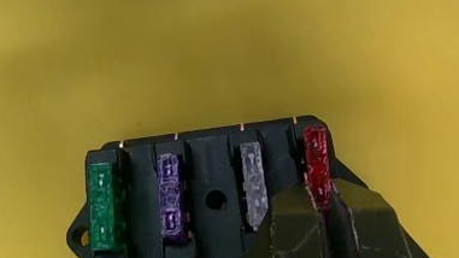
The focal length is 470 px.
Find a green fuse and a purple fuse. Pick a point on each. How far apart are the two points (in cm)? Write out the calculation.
Green fuse: pixel (105, 233), depth ≈ 10.6 cm
Purple fuse: pixel (170, 183), depth ≈ 11.0 cm
Gap in the image plane ≈ 1.8 cm
Depth gap = 11.0 - 10.6 = 0.4 cm
Total distance = sqrt(gap in the image plane^2 + depth gap^2) = sqrt(1.8^2 + 0.4^2) = 1.8 cm
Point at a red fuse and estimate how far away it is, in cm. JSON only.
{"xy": [315, 135], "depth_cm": 10.6}
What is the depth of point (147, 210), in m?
0.11
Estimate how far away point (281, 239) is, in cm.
7.2
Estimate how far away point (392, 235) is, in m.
0.07
